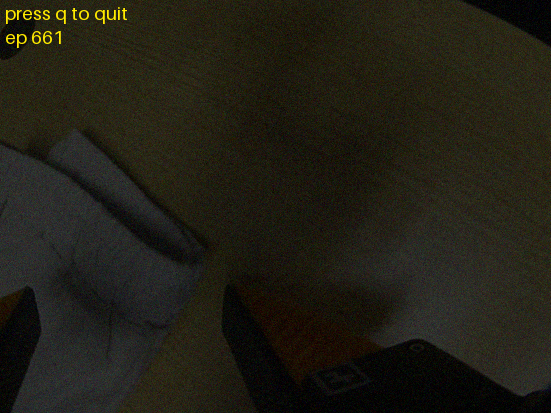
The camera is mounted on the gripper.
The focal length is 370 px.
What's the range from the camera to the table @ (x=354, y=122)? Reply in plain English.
The table @ (x=354, y=122) sits about 17.3 cm away.

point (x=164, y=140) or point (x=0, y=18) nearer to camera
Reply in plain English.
The closer one is point (x=164, y=140).

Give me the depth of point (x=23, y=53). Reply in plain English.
Point (x=23, y=53) sits about 21.9 cm away.

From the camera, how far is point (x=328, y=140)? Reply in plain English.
Somewhere near 17.5 cm.

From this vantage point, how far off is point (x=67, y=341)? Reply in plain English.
The depth is 16.9 cm.

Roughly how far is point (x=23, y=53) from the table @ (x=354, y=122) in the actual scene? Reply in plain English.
My estimate is 26.9 cm.

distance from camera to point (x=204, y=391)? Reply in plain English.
16.9 cm from the camera.

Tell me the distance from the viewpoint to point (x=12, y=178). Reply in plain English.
Maybe 18.3 cm.

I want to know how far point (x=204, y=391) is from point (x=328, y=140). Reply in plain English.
About 15.7 cm, straight-line.

